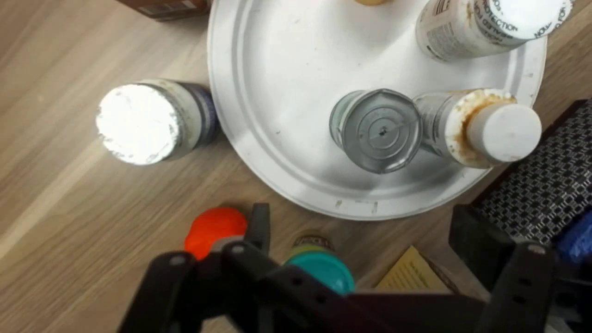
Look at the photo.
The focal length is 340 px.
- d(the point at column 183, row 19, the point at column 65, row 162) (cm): 13.5
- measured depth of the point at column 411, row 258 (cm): 25.7
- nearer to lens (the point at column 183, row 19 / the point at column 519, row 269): point at column 519, row 269
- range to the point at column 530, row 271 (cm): 9.7
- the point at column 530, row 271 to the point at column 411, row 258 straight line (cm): 16.6
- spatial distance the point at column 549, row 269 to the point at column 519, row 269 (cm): 1.3
